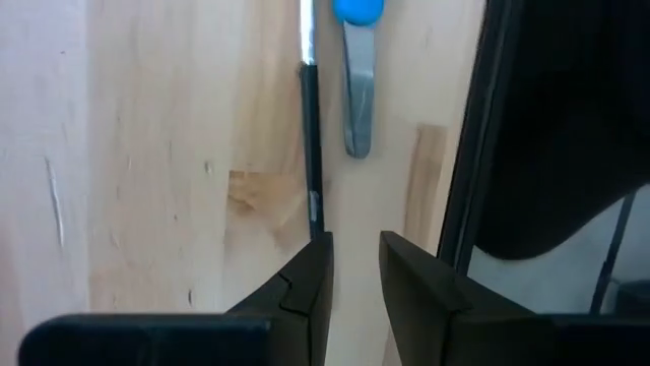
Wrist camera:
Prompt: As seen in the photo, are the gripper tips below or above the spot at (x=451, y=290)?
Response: above

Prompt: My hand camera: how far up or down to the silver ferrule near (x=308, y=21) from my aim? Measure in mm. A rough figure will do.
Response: 70 mm up

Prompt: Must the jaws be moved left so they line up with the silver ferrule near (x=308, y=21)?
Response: yes

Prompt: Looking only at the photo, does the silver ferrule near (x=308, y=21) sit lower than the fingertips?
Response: no

